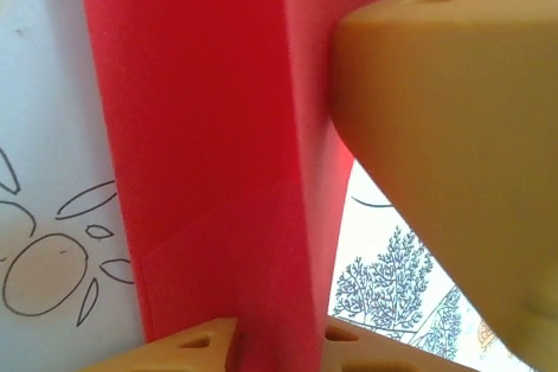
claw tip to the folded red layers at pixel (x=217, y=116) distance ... 0.048 meters
